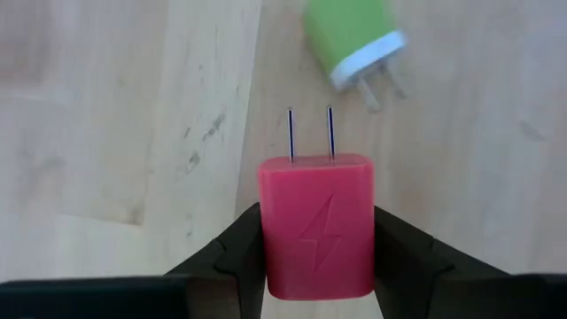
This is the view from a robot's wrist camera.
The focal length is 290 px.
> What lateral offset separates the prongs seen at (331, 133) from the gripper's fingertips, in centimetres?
1.2cm right
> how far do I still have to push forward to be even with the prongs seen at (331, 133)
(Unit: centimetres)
~3.9cm
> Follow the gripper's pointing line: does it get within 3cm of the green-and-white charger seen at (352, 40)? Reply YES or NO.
NO
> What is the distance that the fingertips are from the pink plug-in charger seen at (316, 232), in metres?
~0.030m
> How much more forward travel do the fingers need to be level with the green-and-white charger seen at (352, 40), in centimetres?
~2.5cm
